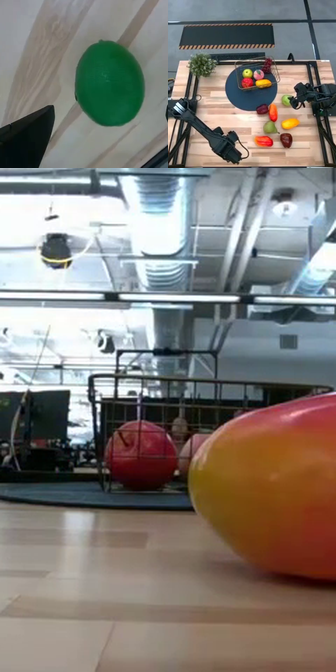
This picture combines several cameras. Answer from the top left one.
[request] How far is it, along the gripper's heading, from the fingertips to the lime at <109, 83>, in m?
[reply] Roughly 0.025 m.
